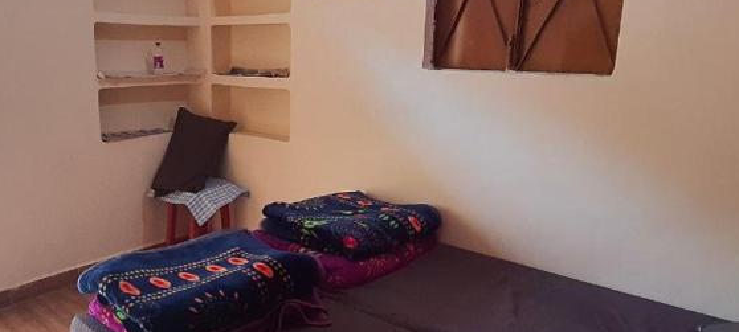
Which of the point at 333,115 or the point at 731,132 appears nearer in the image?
the point at 731,132

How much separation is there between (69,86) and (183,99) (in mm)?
952

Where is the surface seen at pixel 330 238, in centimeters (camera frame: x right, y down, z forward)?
(-17, 29, 216)

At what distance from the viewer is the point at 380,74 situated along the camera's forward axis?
2.70m

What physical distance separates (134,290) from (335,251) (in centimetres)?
85

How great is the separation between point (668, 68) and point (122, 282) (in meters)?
1.96

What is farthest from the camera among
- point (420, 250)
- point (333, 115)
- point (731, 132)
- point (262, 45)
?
point (262, 45)

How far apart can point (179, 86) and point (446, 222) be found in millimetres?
2143

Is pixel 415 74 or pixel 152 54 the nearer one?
pixel 415 74

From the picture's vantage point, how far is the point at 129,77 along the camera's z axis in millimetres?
3109

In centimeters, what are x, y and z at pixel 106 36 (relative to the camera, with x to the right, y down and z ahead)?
(-167, -82, 316)

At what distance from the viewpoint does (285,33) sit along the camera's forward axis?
3.35 m

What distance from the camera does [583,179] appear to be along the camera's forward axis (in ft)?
7.50

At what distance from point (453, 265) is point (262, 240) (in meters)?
0.81

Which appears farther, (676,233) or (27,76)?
(27,76)

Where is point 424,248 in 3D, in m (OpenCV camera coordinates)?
(0.22, 0.36, 2.48)

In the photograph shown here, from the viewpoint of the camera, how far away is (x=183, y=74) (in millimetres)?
3435

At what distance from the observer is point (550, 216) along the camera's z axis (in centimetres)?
237

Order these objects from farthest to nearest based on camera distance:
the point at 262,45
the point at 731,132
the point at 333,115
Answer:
the point at 262,45, the point at 333,115, the point at 731,132

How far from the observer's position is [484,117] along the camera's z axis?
2.46 m

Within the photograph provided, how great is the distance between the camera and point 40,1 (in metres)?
2.60

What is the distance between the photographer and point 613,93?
218 cm

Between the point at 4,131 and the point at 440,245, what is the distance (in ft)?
7.51
